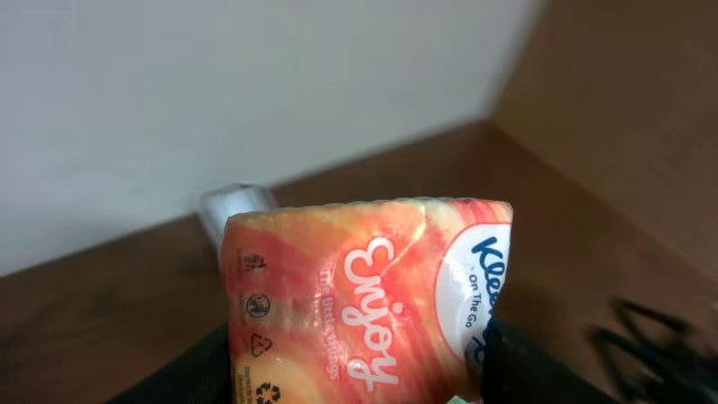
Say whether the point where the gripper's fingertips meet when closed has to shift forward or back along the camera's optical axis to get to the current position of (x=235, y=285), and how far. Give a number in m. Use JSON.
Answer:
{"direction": "back", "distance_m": 0.019}

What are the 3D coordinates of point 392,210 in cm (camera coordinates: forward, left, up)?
(8.4, -0.7, -0.2)

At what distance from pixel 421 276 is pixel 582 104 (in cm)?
95.6

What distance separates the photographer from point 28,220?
0.46 m

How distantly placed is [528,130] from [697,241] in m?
0.44

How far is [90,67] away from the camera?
15.59 inches

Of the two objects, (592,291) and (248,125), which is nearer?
(248,125)

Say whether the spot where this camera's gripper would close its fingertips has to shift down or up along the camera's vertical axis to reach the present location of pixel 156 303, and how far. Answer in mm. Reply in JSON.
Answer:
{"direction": "down", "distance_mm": 106}

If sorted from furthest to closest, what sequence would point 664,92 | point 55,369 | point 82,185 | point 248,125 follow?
point 664,92 → point 248,125 → point 82,185 → point 55,369

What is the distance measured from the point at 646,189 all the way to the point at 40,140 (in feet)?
3.58

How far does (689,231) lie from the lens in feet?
2.58

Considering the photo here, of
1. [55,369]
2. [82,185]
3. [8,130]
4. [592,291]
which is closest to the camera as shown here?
[8,130]

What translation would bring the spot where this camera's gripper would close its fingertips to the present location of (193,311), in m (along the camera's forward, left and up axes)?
(0.408, 0.232, -0.117)

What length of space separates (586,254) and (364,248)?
2.707 feet

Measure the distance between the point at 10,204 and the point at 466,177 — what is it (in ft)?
2.57

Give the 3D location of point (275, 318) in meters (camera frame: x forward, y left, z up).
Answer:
(0.075, 0.018, -0.024)

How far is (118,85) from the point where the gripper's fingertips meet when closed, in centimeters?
46.9

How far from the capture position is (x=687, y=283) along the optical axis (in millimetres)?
758

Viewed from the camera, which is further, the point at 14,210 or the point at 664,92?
the point at 664,92

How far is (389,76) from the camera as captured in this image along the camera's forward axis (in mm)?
724

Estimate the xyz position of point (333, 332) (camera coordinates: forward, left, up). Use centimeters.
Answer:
(7.6, 0.6, -2.7)

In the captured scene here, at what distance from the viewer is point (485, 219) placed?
8.8 cm

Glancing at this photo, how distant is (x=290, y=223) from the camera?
0.262 feet

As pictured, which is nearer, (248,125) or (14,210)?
(14,210)

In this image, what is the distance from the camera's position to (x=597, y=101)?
827 millimetres

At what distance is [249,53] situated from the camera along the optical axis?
50.2 cm

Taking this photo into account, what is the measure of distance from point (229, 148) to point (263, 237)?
0.55m
